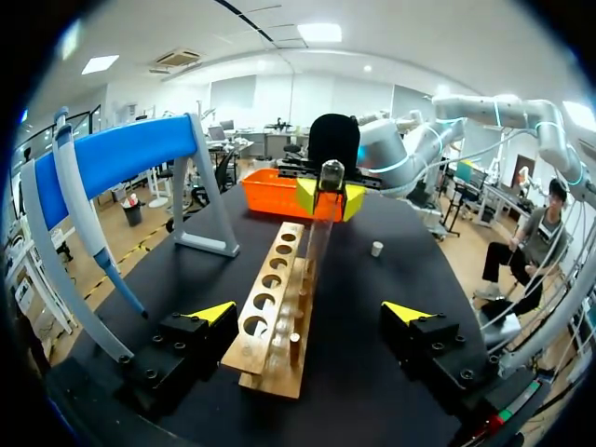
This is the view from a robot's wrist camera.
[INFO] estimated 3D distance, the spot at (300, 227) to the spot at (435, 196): 2.73 metres
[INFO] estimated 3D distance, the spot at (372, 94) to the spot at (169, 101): 5.24 metres
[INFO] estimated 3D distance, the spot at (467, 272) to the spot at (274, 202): 2.05 metres
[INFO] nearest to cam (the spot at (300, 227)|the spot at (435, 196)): the spot at (300, 227)
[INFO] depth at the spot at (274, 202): 0.51 metres
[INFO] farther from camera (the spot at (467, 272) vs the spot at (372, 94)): the spot at (372, 94)
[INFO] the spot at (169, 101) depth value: 3.27 metres
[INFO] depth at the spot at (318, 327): 0.26 metres
